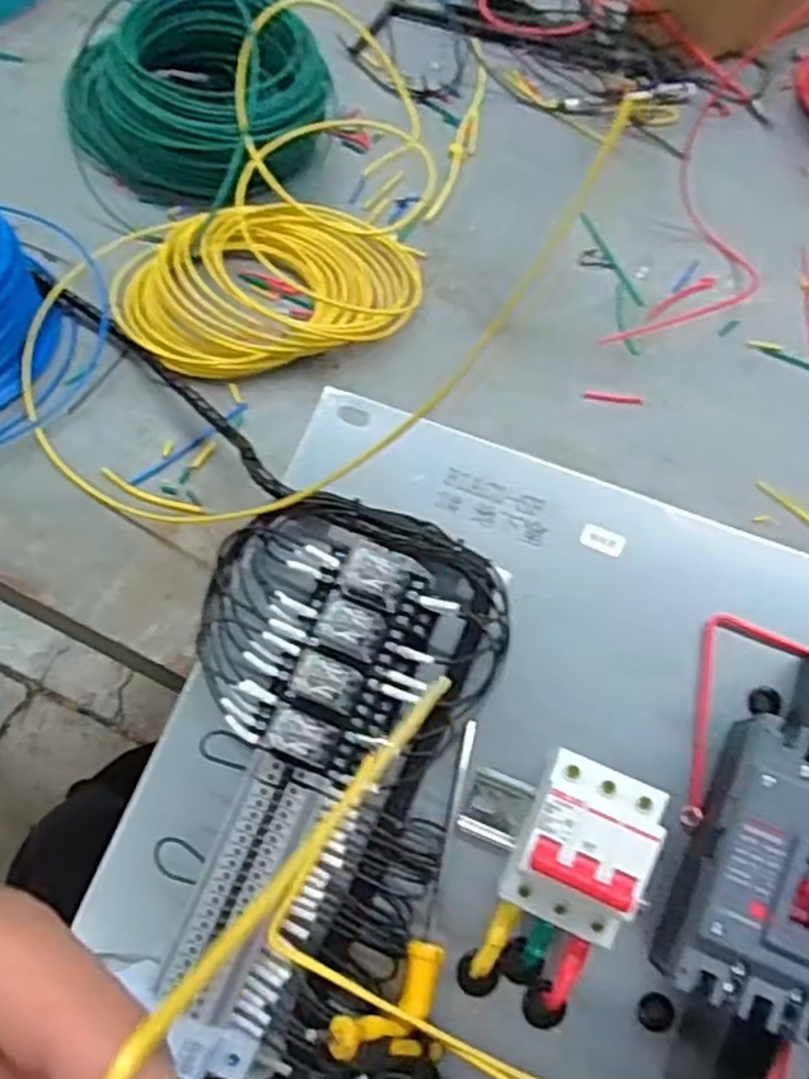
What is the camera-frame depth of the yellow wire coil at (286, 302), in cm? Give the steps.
Edge pixels: (116, 324), (412, 249)
Actual size parallel to the image plane ≈ 22.9 cm
Size in pixels = √((412 − 116)² + (324 − 249)²) = 305 px
Focal length ≈ 830 px
Distance = focal length × actual size ÷ size in pixels = 830 × 22.9 ÷ 305 = 62.3 cm
